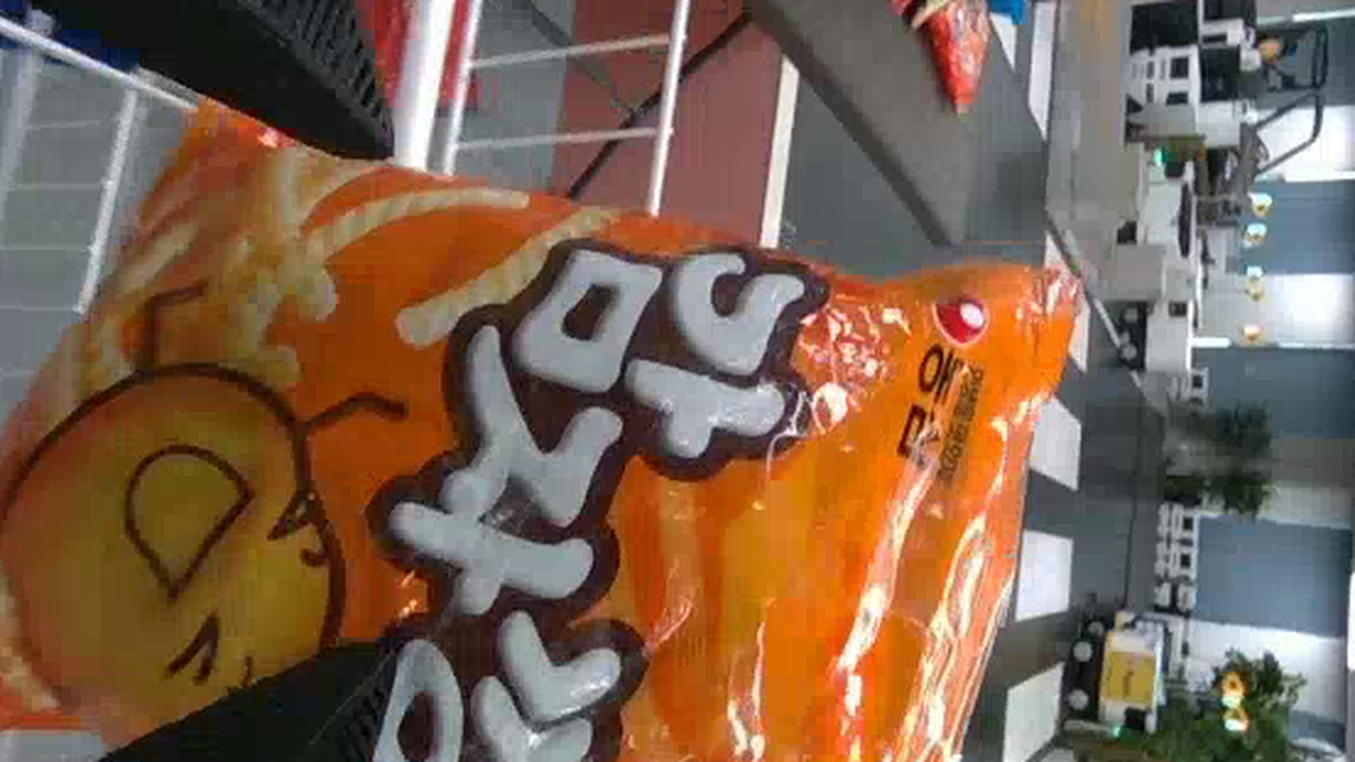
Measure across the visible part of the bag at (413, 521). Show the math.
Actual size ≈ 20.5 cm
Endpoints: (10, 424), (984, 660)
Apparent size = sqrt((984 - 10)^2 + (660 - 424)^2) = 1002 px
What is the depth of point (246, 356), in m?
0.194
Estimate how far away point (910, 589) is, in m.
0.182
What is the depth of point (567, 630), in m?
0.170
